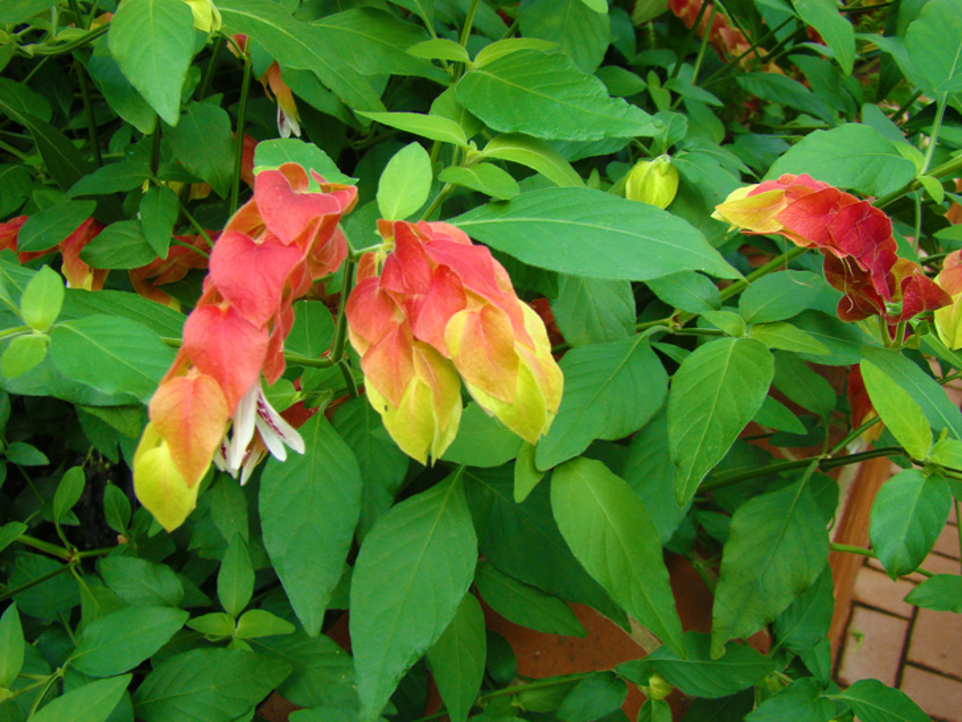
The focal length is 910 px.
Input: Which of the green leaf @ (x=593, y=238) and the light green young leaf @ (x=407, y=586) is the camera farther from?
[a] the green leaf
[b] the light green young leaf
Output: b
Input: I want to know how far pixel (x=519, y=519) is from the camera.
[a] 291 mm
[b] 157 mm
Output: a
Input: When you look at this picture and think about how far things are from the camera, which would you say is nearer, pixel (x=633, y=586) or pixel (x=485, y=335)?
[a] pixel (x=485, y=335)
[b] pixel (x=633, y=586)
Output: a
